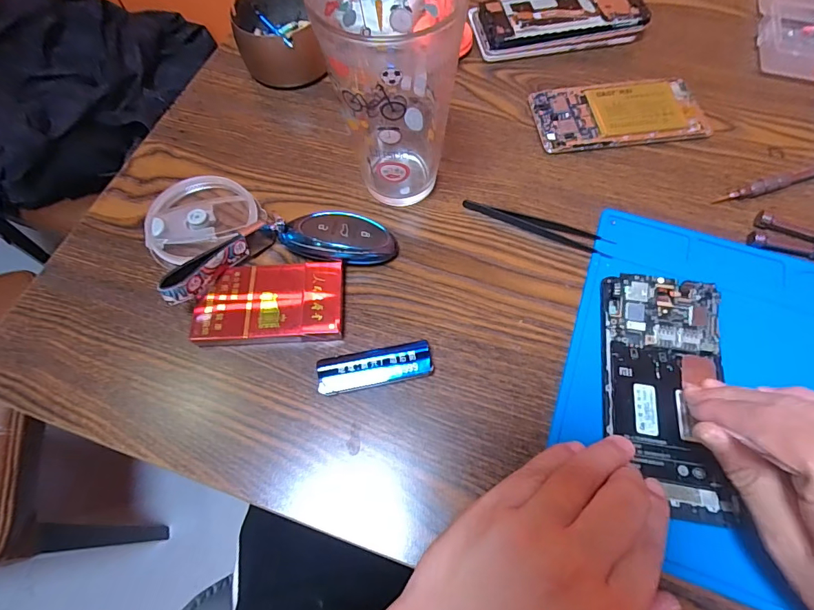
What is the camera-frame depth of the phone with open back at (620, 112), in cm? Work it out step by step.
Edge pixels: (535, 125), (700, 106)
Physical size across the view ≈ 14.3 cm
Apparent size = √((700 − 535)² + (125 − 106)²) = 166 px
Focal length ≈ 430 px
Depth = focal length × physical size / apparent size = 430 × 14.3 / 166 = 37.0 cm
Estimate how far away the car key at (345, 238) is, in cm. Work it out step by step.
Edge pixels: (277, 229), (398, 247)
Physical size across the view ≈ 8.9 cm
Apparent size = √((398 − 277)² + (247 − 229)²) = 122 px
Depth = focal length × physical size / apparent size = 430 × 8.9 / 122 = 31.4 cm
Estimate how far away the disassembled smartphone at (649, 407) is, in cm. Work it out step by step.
Edge pixels: (651, 275), (676, 519)
Physical size across the view ≈ 15.2 cm
Apparent size = √((676 − 651)² + (519 − 275)²) = 245 px
Depth = focal length × physical size / apparent size = 430 × 15.2 / 245 = 26.7 cm
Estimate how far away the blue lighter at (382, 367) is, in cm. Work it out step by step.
Edge pixels: (317, 379), (431, 357)
Physical size across the view ≈ 7.6 cm
Apparent size = √((431 − 317)² + (379 − 357)²) = 116 px
Depth = focal length × physical size / apparent size = 430 × 7.6 / 116 = 28.2 cm
